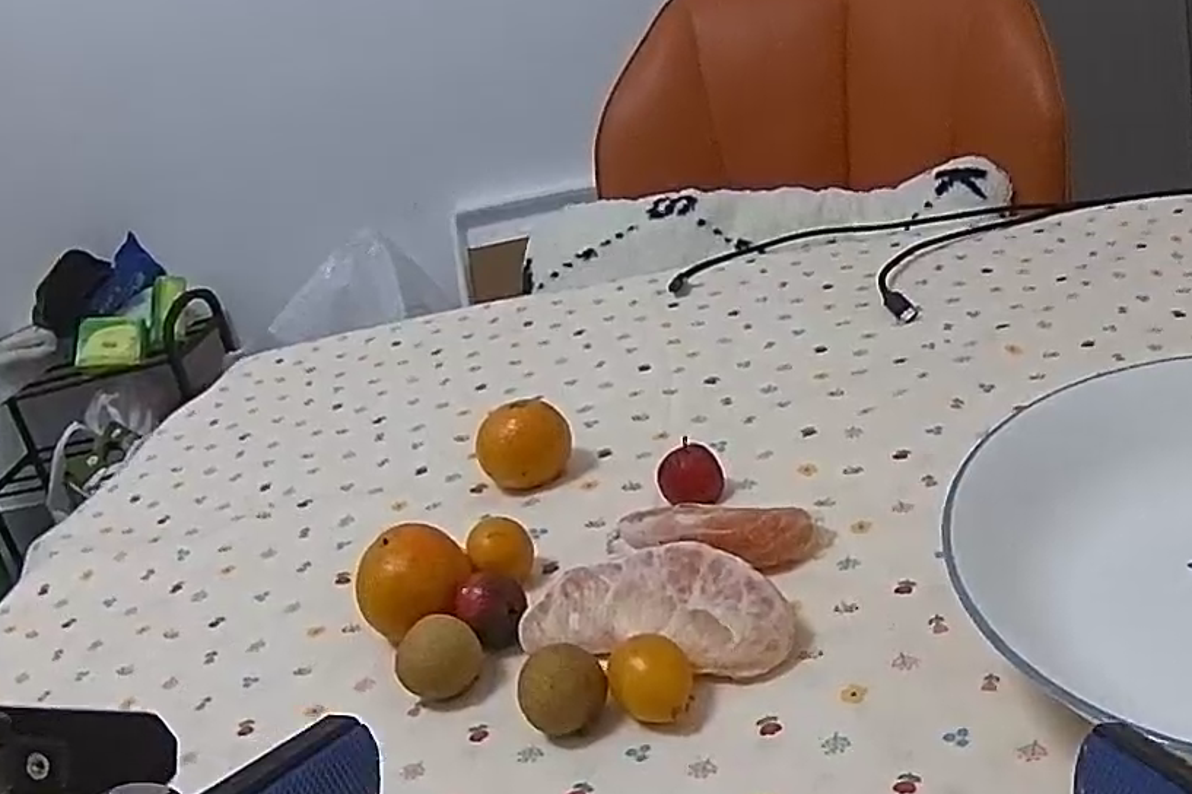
If the gripper ignored the item closer to the image's top edge, which of the red fruit at (686, 473) or the smaller orange at (654, 685) would it pick?
[A] the red fruit
[B] the smaller orange
B
Trimming the picture strip by strip from its bottom, does the red fruit at (686, 473) survive longer than the smaller orange at (654, 685)?
[A] no
[B] yes
B
